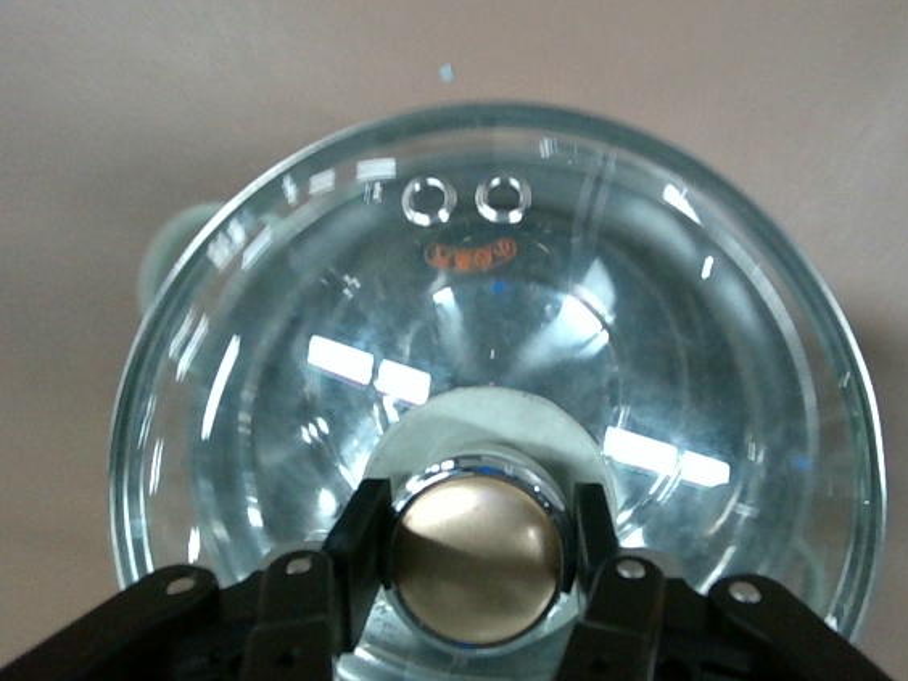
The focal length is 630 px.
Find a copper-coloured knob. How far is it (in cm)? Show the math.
Pixel: (478, 556)
Edge pixels: (413, 497), (536, 620)
Size in pixels = sqrt((536 - 413)^2 + (620 - 497)^2) = 174 px
Real size: about 3.6 cm
Distance from the camera = focal length * real size / size in pixels = 630 * 3.6 / 174 = 13.0 cm
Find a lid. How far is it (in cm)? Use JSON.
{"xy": [532, 311], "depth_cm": 18.6}
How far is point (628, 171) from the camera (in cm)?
16.7
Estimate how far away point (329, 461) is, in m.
0.185
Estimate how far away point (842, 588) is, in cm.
17.6
